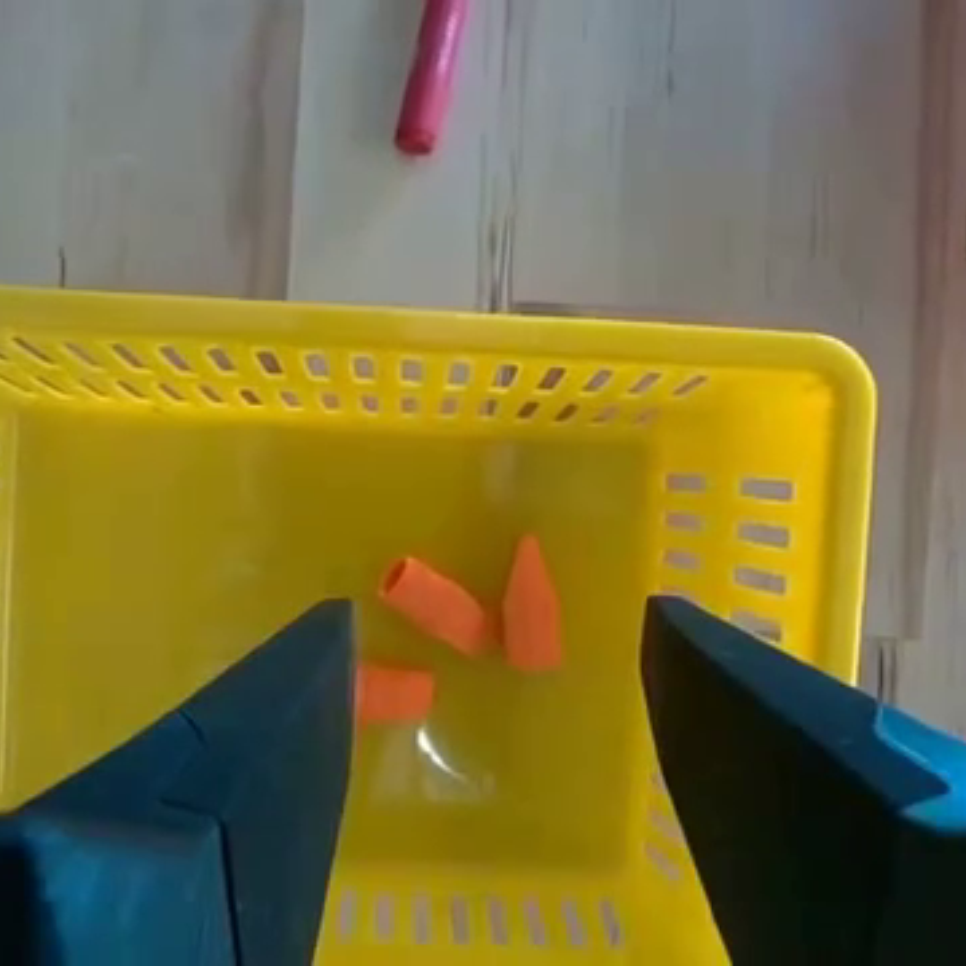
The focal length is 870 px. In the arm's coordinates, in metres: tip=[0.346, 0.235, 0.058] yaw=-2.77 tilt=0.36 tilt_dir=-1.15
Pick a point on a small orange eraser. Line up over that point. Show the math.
Small orange eraser: pixel (395, 688)
Where the gripper would land: (488, 580)
Gap right in the picture ~ -0.017 m
Gap up in the picture ~ -0.020 m
Picture right, in the arm's axes = (cos(yaw), sin(yaw)) = (cos(-2.77), sin(-2.77)) = (-0.932, -0.363)
Picture up, in the arm's axes = (-sin(yaw), cos(yaw)) = (0.363, -0.932)
Move = gap right * picture right + gap up * picture up = -0.017 * (-0.932, -0.363) + (-0.020) * (0.363, -0.932) = (0.009, 0.025) m
Target = tip + move = (0.346, 0.235) + (0.009, 0.025) = (0.355, 0.260) m
Length of the move = sqrt(0.009**2 + 0.025**2) = 0.027 m
Lined up before moving (within 0.02 m)? 0.027 >= 0.02, so no
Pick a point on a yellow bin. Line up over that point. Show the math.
Yellow bin: pixel (49, 484)
Where the gripper would land: (488, 580)
Gap right in the picture ~ -0.085 m
Gap up in the picture ~ 0.018 m
Picture right, in the arm's axes = (cos(yaw), sin(yaw)) = (cos(-2.77), sin(-2.77)) = (-0.932, -0.363)
Picture up, in the arm's axes = (-sin(yaw), cos(yaw)) = (0.363, -0.932)
Move = gap right * picture right + gap up * picture up = -0.085 * (-0.932, -0.363) + 0.018 * (0.363, -0.932) = (0.086, 0.014) m
Target = tip + move = (0.346, 0.235) + (0.086, 0.014) = (0.432, 0.249) m
Length of the move = sqrt(0.086**2 + 0.014**2) = 0.087 m
Lined up before moving (within 0.02 m)? 0.087 >= 0.02, so no
